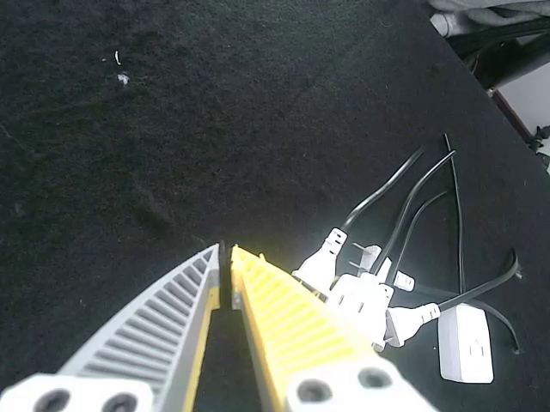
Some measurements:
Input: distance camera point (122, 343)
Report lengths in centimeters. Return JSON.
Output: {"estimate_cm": 8.9}
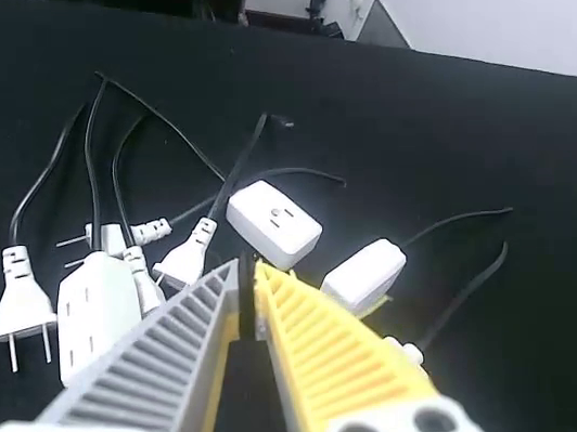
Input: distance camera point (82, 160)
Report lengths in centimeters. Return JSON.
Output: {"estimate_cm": 27.6}
